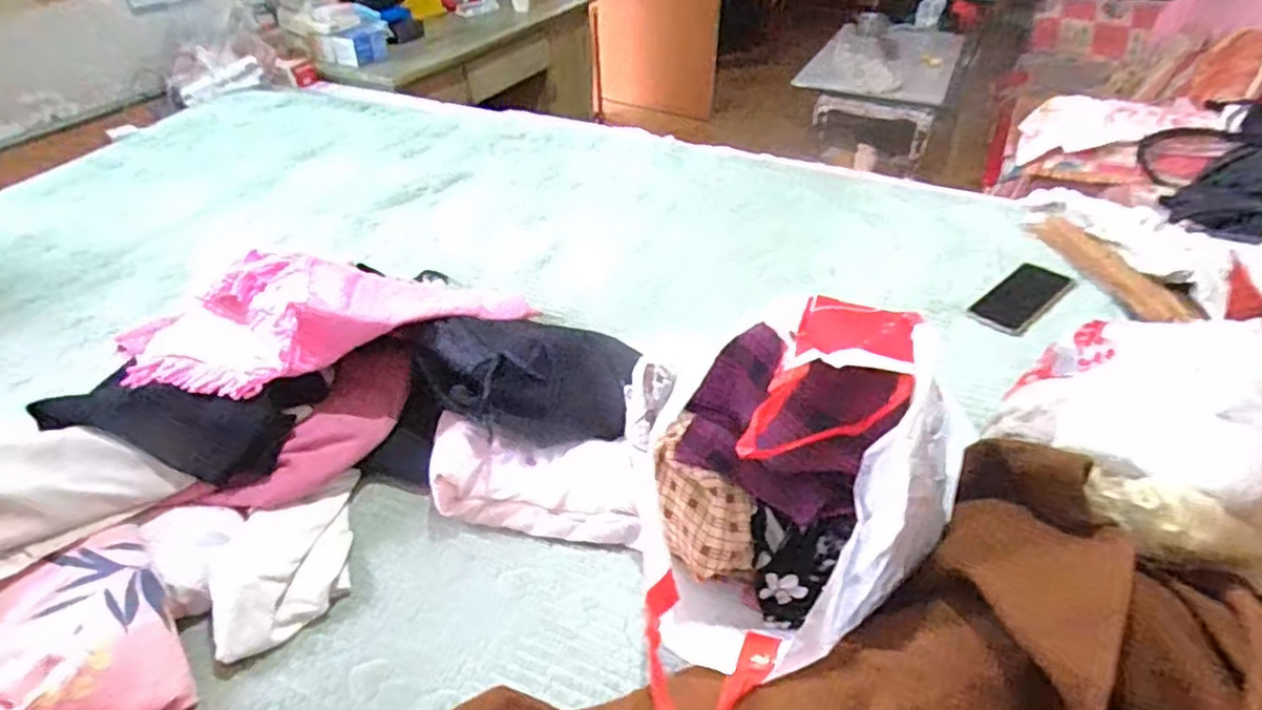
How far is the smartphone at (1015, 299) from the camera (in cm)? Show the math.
Edges: (967, 312), (1074, 282)
Physical size parallel to the image plane: about 15.9 cm
Size in the image = sqrt((1074 - 967)^2 + (312 - 282)^2) = 111 px
Focal length: about 690 px
Depth = focal length * physical size / size in the image = 690 * 15.9 / 111 = 98.8 cm
